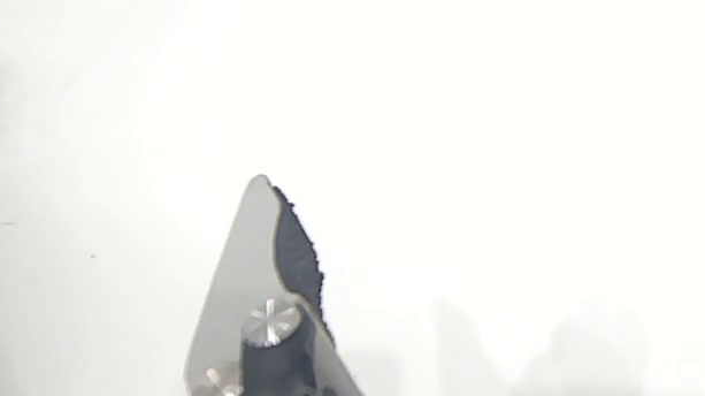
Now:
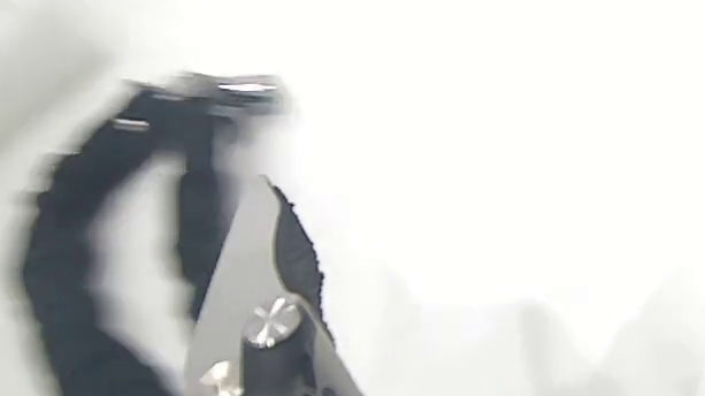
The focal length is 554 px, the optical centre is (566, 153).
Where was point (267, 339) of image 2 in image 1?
on the gripper
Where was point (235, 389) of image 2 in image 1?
on the gripper
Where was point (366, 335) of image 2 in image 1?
[57, 347]
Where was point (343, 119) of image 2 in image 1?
[54, 99]
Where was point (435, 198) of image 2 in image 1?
[161, 186]
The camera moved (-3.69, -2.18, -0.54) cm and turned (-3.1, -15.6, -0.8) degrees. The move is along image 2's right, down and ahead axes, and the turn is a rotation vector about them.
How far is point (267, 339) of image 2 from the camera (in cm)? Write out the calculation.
In image 1: it moves with the camera, so can't triangulate
Depth by eye ≈ 8.1 cm
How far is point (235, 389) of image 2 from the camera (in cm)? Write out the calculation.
In image 1: it moves with the camera, so can't triangulate
Depth by eye ≈ 7.9 cm
